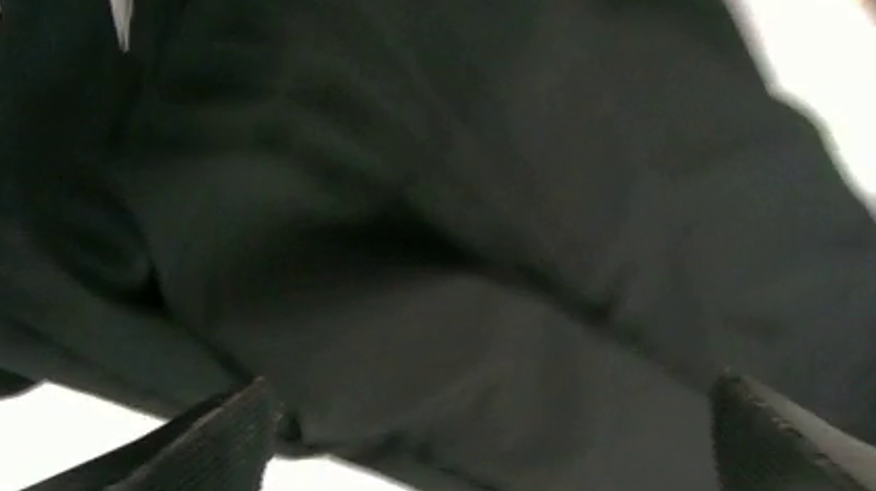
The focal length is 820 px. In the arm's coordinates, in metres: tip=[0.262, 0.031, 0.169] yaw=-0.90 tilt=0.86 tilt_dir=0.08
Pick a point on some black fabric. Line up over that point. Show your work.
Black fabric: at (435, 153)
Spot straight below the gripper: (254, 276)
Gap right in the image ~ 0.065 m
Gap up in the image ~ 0.037 m
Image right, in the arm's axes = (cos(yaw), sin(yaw)) = (cos(-0.90), sin(-0.90)) = (0.622, -0.783)
Image up, in the arm's axes = (-sin(yaw), cos(yaw)) = (0.783, 0.622)
Move = gap right * image right + gap up * image up = 0.065 * (0.622, -0.783) + 0.037 * (0.783, 0.622) = (0.069, -0.028) m
New position = tip + move = (0.262, 0.031) + (0.069, -0.028) = (0.331, 0.003) m
Distance to move = sqrt(0.069**2 + (-0.028)**2) = 0.074 m
Lined up already (within 0.02 m)? 0.074 >= 0.02, so no
